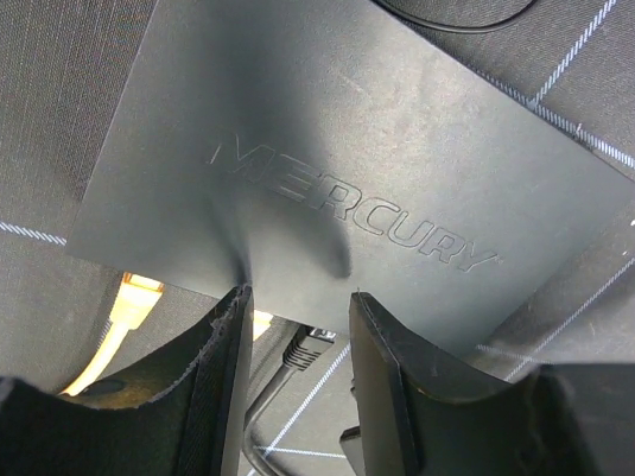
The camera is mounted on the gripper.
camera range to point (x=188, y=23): 101 millimetres
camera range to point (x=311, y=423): 251 millimetres
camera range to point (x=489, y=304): 179 millimetres
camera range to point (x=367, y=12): 108 millimetres
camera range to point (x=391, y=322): 110 millimetres
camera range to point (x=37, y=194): 146 millimetres
